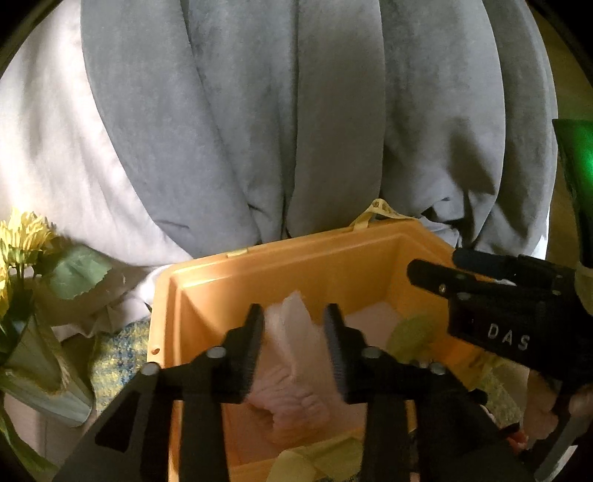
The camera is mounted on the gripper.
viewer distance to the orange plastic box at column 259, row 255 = 20.9 cm
